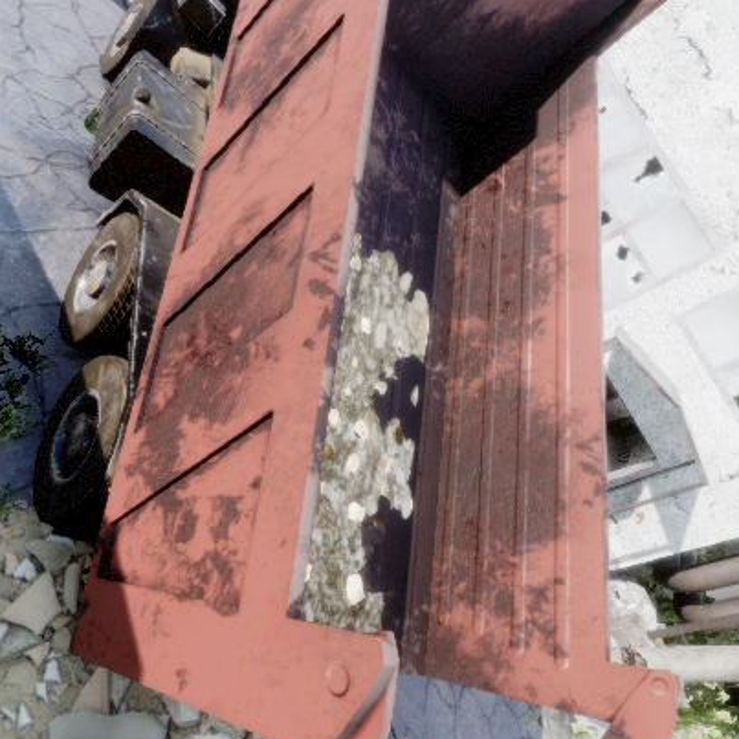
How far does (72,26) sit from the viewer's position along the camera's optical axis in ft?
24.6

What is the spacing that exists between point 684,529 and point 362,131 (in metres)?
13.2

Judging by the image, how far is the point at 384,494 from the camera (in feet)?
15.2

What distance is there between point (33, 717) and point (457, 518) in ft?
11.2

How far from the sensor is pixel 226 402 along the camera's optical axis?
2.61 metres

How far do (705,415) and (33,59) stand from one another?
13.2m

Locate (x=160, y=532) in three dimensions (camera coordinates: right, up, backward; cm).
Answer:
(-98, -76, -262)

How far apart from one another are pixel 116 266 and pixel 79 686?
3.12 metres

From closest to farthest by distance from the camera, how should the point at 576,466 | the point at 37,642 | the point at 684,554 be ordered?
the point at 37,642, the point at 576,466, the point at 684,554

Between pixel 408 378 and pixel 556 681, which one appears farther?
pixel 408 378

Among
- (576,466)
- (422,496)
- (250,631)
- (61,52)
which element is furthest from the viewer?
(61,52)

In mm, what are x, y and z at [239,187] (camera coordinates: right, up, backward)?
(-770, 1055, -3358)

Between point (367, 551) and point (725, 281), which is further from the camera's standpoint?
point (725, 281)

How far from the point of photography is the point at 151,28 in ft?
21.4

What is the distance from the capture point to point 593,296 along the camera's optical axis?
5150mm

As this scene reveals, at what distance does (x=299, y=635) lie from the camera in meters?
1.88

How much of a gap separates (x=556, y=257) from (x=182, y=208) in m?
3.57

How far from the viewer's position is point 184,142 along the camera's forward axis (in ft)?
17.9

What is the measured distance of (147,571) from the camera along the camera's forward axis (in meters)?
2.57

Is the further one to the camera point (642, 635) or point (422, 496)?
point (642, 635)

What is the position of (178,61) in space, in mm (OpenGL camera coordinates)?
(-2213, 3540, -6564)

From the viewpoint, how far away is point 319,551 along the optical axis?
3.99 m

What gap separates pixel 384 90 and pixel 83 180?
3.45m
